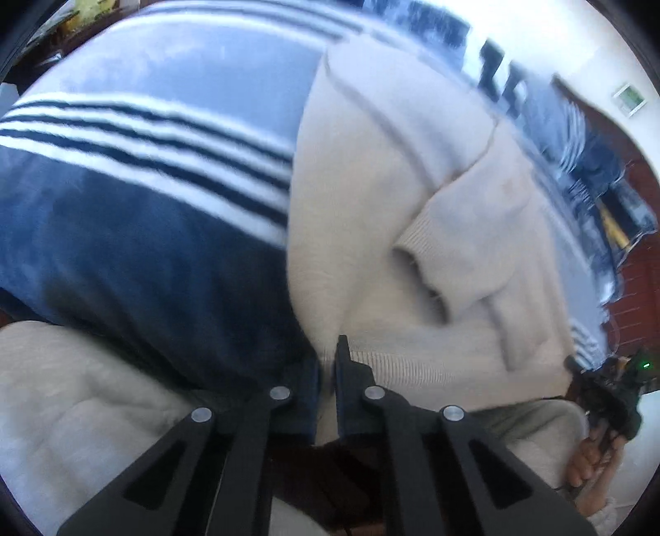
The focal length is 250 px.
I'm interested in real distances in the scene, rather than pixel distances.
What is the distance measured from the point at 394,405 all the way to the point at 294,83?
0.269 meters

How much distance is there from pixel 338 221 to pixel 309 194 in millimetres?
25

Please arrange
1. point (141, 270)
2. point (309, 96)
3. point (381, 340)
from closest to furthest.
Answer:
point (141, 270) → point (381, 340) → point (309, 96)

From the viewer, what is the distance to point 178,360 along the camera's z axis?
120mm

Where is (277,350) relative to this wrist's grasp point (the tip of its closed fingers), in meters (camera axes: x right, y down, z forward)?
(-0.027, 0.006, 0.004)

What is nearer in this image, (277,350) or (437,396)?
(277,350)

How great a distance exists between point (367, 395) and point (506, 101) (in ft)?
3.667

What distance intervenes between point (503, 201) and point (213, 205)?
28.9 cm

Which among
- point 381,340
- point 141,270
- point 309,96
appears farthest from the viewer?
point 309,96

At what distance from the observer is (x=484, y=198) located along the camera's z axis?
211 mm

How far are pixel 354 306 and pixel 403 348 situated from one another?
0.045 m

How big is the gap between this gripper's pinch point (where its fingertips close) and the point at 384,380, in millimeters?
48

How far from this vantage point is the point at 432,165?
20.7 cm

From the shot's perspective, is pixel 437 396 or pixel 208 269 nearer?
pixel 208 269

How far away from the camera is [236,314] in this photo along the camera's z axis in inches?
5.13

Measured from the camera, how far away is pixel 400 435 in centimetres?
5.6

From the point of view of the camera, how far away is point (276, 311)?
13.7 cm

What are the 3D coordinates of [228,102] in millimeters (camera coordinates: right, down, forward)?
(-84, -149, 167)

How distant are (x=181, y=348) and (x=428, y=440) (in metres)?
0.127

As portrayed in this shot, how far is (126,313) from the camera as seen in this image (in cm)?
11.1

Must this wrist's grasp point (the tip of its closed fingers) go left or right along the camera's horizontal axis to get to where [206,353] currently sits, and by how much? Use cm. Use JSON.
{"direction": "left", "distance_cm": 6.6}

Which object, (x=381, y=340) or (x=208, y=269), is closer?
(x=208, y=269)

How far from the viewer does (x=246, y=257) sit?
0.138m

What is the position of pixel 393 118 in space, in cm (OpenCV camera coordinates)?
(6.6, -15.6, 21.0)

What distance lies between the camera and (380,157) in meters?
0.188

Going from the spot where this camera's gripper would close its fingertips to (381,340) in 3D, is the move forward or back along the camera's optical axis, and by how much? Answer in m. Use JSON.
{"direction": "forward", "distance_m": 0.023}

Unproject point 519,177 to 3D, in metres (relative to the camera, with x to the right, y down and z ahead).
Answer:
(0.301, -0.155, 0.288)
